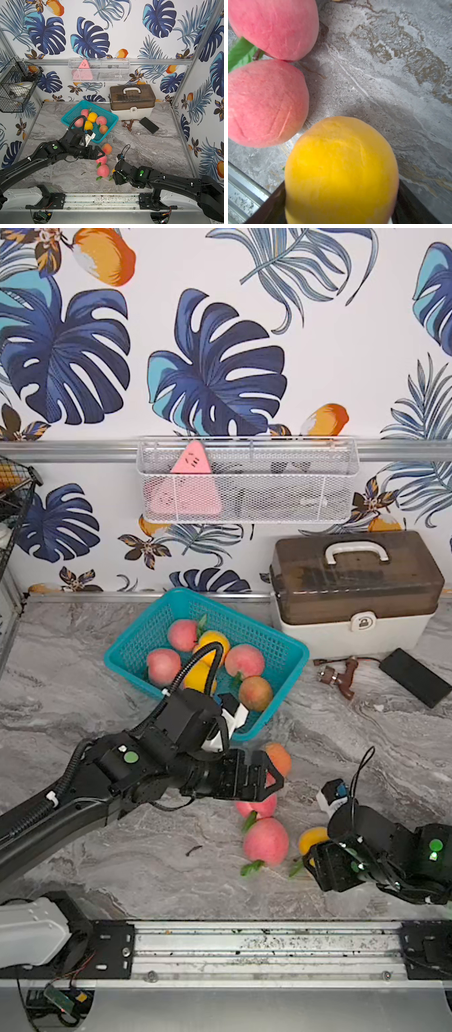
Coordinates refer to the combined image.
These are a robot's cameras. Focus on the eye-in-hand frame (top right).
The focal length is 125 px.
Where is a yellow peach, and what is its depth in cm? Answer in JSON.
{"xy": [341, 168], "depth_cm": 6.6}
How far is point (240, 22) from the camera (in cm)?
8.5
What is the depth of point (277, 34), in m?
0.091
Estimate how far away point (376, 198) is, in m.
0.064
